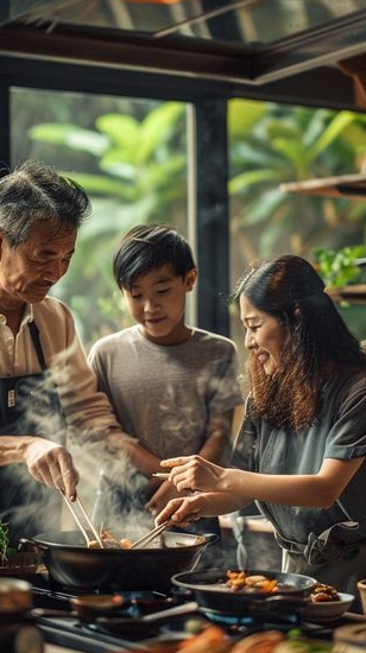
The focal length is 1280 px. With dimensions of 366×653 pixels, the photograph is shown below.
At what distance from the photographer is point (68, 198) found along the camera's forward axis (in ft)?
11.3

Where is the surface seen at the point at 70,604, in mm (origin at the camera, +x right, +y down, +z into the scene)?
(-228, 567, 2596)

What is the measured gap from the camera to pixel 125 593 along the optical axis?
2580 millimetres

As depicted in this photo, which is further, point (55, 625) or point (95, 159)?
point (95, 159)

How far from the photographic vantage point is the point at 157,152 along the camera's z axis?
361 inches

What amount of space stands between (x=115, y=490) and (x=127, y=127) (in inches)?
208

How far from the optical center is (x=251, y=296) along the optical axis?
3328mm

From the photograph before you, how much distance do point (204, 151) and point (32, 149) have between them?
14.1 ft

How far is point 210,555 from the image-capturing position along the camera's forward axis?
175 inches

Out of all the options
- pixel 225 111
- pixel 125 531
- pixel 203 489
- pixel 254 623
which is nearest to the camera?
pixel 254 623

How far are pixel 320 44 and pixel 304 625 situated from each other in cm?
171

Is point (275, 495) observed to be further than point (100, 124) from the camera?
No

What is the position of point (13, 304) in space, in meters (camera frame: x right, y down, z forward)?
(-0.46, -0.06, 3.49)

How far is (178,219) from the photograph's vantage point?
9338mm

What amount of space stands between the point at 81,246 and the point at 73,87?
3964 mm

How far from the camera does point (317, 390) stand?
3.28 m

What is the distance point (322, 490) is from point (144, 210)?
601cm

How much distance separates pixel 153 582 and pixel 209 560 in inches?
70.2

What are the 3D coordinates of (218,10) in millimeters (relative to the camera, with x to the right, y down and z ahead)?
(84, -756, 3067)

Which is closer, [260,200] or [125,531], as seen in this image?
[125,531]

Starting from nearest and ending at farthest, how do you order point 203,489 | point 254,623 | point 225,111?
point 254,623 → point 203,489 → point 225,111

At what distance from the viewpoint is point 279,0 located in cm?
300

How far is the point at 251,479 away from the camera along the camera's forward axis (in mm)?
3106
